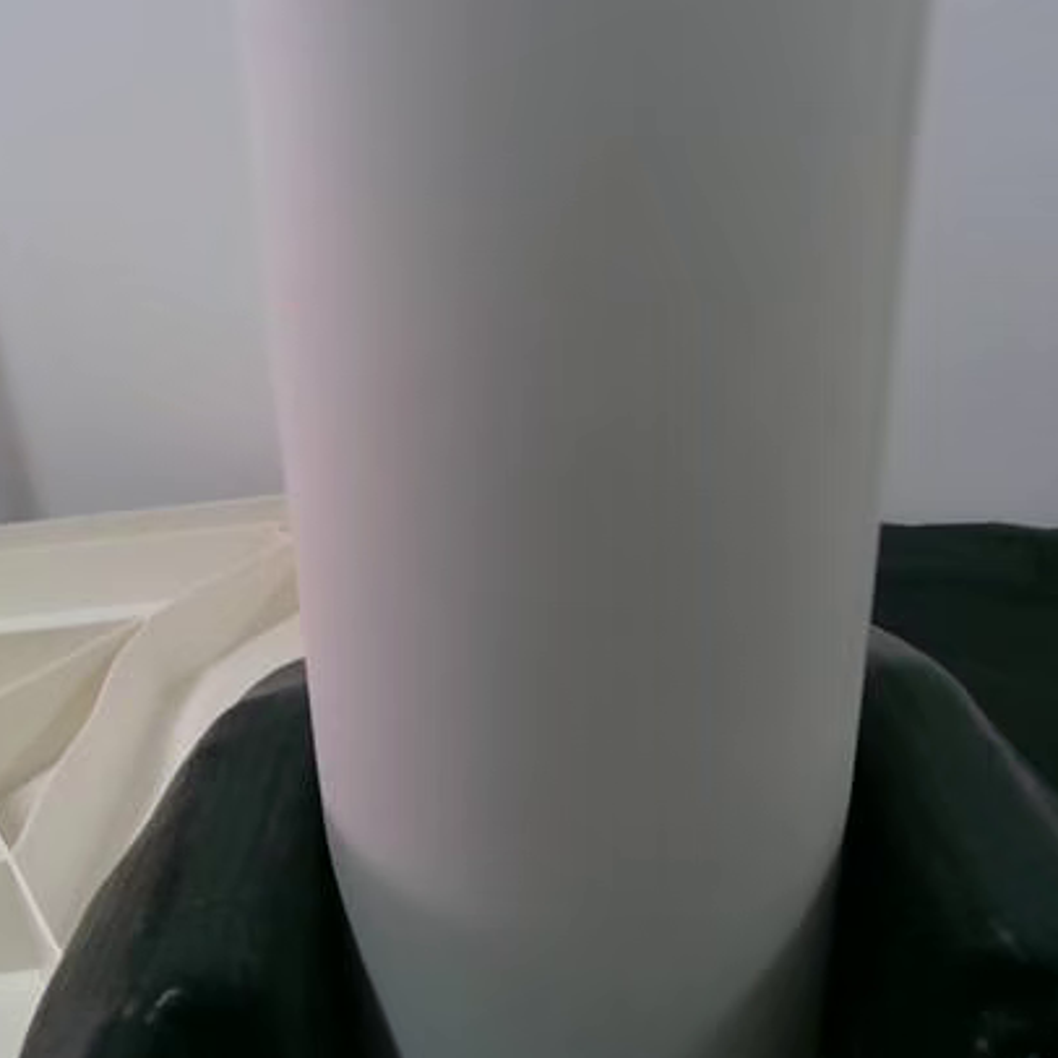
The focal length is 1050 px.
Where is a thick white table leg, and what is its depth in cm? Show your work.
Pixel: (579, 712)
Edges: (303, 594), (869, 594)
Apparent size = 869 - 303 = 566 px
Actual size ≈ 3.2 cm
Distance from the camera = focal length · actual size / apparent size = 1050 · 3.2 / 566 = 5.9 cm
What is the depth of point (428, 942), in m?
0.061
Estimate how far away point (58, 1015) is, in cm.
5.7
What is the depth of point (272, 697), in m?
0.071
